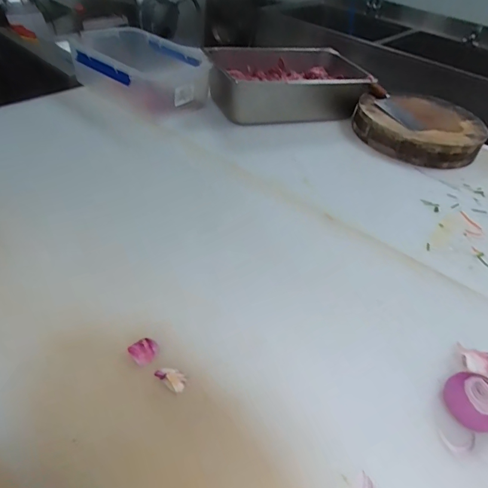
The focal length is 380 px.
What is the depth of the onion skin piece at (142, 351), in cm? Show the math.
Endpoints: (132, 359), (156, 343)
Real size ≈ 4.4 cm
Size in pixels = √((156 - 132)² + (359 - 343)²) = 29 px
Distance from the camera = focal length × real size / size in pixels = 380 × 4.4 / 29 = 57.7 cm
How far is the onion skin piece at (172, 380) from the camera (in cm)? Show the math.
Endpoints: (158, 369), (182, 391)
Real size ≈ 4.8 cm
Size in pixels = √((182 - 158)² + (391 - 369)²) = 33 px
Distance from the camera = focal length × real size / size in pixels = 380 × 4.8 / 33 = 55.3 cm
